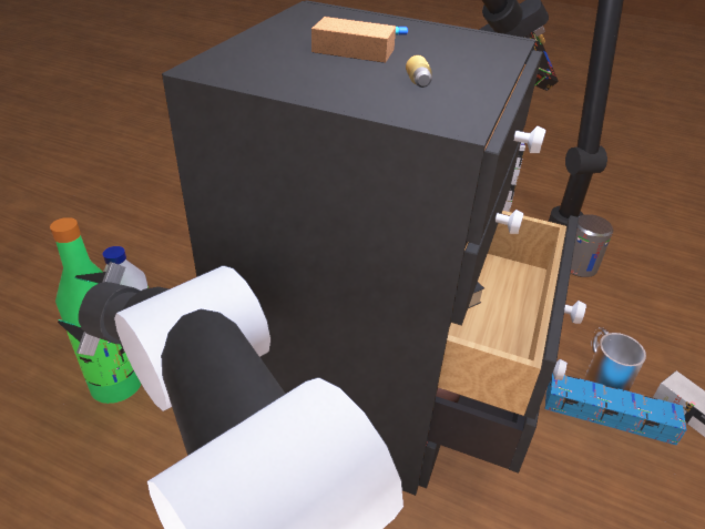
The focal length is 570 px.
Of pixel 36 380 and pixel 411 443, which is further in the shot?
pixel 36 380

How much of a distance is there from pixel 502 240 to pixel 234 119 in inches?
17.58

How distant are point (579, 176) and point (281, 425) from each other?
1034 mm

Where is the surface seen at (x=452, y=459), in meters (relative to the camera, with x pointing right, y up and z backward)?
(0.144, -0.278, -0.818)

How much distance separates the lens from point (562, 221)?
48.62 inches

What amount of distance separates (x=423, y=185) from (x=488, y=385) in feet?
0.83

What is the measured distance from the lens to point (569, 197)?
121.3cm

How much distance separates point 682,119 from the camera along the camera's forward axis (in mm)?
1765

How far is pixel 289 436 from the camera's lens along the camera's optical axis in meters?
0.32

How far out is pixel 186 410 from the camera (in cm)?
39.9

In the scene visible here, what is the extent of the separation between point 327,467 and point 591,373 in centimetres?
72.4

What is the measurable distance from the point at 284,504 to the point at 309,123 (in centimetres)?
31.4

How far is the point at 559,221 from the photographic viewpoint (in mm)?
1239

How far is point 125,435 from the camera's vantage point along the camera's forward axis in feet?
2.74

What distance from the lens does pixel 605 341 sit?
2.970 feet

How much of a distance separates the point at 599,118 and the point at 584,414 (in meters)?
0.59

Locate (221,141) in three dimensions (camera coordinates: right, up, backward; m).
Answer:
(-0.124, 0.117, -0.542)

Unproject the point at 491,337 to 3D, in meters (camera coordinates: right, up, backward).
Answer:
(0.173, -0.091, -0.706)

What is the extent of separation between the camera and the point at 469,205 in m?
0.48
